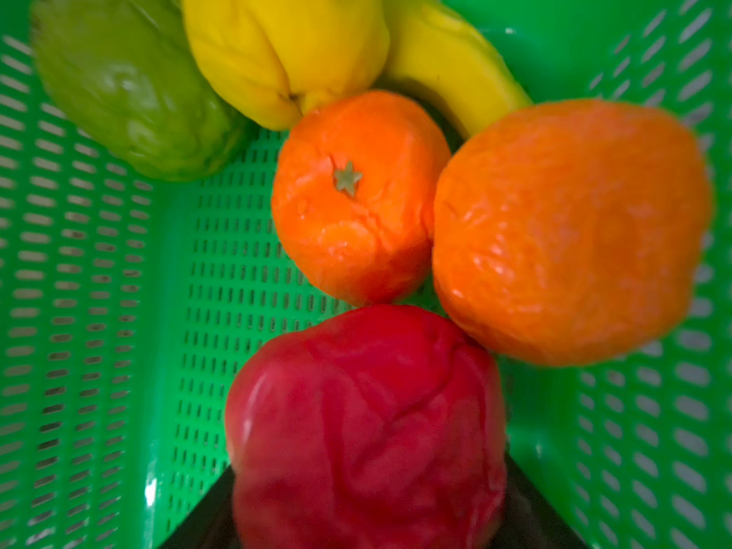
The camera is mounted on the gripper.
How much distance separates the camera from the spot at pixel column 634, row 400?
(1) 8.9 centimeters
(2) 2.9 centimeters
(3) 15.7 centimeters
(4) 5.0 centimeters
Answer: 1
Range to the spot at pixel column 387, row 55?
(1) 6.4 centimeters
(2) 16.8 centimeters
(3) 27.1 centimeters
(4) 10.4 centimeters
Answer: 4
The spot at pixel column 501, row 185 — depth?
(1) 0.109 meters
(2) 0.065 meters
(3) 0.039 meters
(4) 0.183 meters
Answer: 2
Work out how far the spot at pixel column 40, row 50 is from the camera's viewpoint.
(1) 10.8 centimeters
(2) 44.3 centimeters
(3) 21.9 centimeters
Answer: 1
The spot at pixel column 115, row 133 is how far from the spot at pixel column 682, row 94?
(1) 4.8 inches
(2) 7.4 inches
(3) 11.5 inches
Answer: 2
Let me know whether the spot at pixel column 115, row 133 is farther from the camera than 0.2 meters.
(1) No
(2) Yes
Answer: 1
